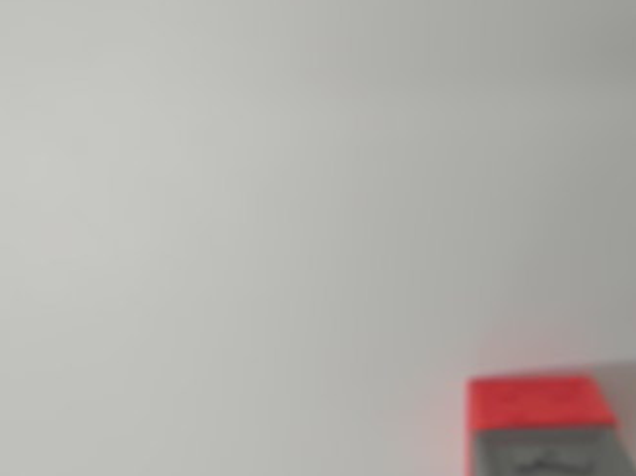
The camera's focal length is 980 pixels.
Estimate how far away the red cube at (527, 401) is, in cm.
40.0
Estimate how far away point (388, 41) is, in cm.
38.6
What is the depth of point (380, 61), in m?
0.39
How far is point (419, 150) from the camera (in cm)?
39.9
